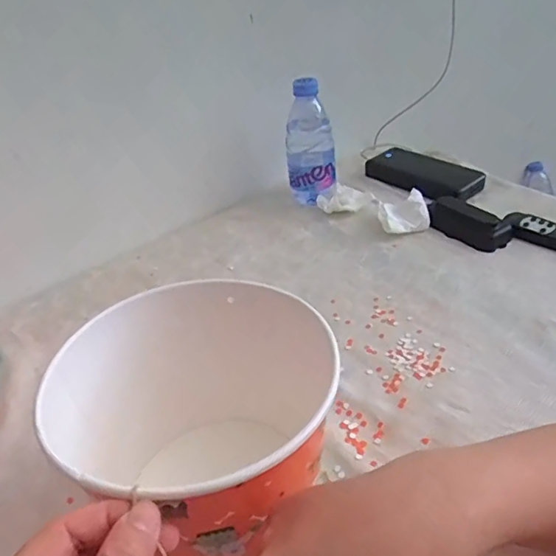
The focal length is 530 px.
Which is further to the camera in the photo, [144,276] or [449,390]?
[144,276]

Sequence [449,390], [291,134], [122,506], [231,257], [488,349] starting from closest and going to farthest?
[122,506]
[449,390]
[488,349]
[231,257]
[291,134]

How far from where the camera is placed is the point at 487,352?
18.26 inches

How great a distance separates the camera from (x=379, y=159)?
77.3 cm

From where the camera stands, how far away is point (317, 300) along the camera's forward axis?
546mm

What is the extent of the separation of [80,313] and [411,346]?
13.56 inches

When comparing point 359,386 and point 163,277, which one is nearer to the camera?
point 359,386

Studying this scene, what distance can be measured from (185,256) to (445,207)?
32.1 centimetres

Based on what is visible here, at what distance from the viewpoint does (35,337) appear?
53.7cm

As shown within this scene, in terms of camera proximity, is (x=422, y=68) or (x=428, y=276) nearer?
(x=428, y=276)

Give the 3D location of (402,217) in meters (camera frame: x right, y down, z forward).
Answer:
(0.150, -0.074, 0.639)

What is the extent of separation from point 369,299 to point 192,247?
0.806 ft

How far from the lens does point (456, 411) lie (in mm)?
409

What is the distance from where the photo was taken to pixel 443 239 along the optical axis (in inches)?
24.73

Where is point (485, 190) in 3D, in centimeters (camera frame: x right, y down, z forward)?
(27.9, -11.8, 71.1)

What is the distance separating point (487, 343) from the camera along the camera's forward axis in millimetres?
475

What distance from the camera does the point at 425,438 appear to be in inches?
15.48

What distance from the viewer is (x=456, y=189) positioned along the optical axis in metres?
0.70

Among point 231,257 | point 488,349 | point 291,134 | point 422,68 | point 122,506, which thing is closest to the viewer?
point 122,506

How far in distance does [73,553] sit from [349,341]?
32.1 cm

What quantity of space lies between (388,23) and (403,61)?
0.08m

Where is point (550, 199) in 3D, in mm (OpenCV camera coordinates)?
(342, -99, 663)

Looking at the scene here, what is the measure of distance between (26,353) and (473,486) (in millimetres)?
443
